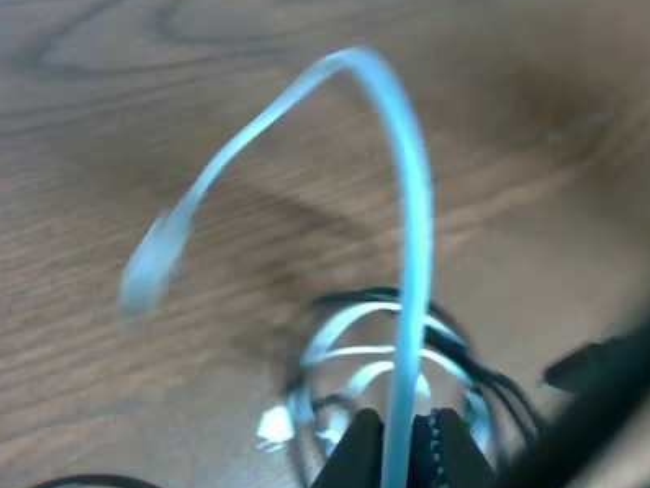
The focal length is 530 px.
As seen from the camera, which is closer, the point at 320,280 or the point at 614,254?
the point at 320,280

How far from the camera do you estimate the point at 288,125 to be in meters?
0.418

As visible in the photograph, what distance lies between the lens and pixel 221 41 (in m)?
0.429

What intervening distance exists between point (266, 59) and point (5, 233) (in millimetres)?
216

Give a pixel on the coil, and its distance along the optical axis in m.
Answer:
(374, 341), 0.381 m

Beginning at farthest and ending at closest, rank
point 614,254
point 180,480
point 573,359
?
point 614,254
point 573,359
point 180,480

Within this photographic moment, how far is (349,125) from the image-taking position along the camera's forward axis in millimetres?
424

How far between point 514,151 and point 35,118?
1.179ft

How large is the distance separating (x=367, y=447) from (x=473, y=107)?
0.416m

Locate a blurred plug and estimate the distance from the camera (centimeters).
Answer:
(144,275), 37.5 centimeters

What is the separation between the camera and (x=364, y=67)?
439mm

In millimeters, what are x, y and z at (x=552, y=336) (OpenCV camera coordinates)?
(180, 73, 397)

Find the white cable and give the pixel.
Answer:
(408, 202)

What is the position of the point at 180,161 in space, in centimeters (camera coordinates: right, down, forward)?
(-10.0, -5.9, 40.0)

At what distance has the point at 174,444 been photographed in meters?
0.350

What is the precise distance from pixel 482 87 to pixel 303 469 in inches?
13.22

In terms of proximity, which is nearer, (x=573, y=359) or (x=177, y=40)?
(x=573, y=359)

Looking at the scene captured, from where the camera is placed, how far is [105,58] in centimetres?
41.4

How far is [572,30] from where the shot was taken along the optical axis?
480mm

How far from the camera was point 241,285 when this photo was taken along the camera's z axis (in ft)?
1.249
